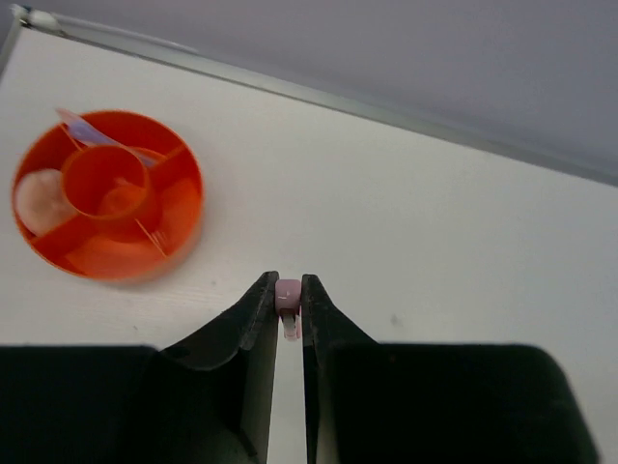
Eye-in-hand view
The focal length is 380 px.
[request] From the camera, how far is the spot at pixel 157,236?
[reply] around 36.4 cm
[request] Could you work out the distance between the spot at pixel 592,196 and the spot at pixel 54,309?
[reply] around 72.6 cm
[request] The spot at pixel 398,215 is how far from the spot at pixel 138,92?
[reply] around 34.6 cm
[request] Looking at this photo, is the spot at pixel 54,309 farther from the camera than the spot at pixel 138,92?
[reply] no
